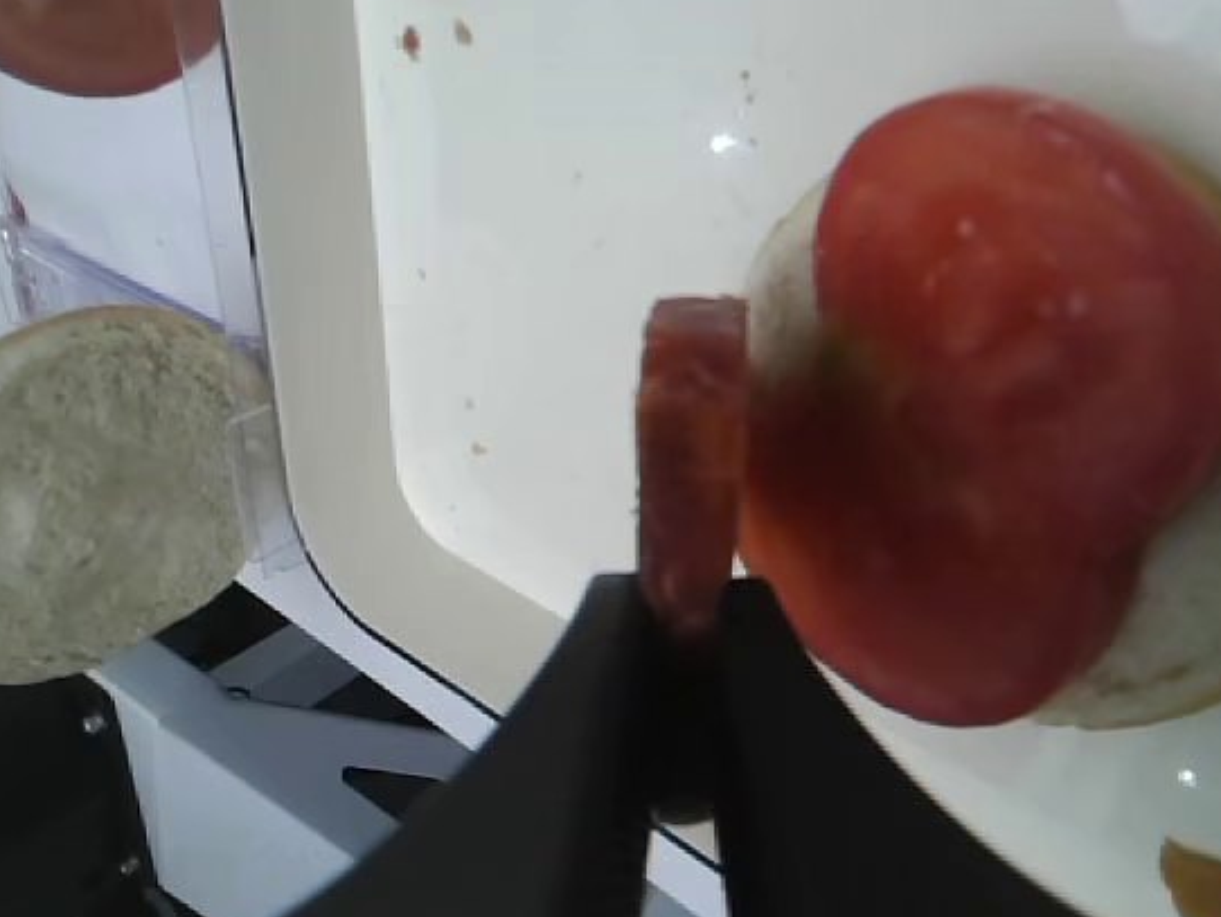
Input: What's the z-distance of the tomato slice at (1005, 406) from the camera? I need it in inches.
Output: 5.3 inches
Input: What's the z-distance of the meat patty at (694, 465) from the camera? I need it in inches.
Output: 4.4 inches
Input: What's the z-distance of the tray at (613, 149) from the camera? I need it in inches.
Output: 7.5 inches
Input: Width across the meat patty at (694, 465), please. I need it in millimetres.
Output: 11 millimetres
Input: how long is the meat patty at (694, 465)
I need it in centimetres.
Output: 3.9 centimetres
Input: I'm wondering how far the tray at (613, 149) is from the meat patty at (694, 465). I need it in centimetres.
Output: 9.2 centimetres
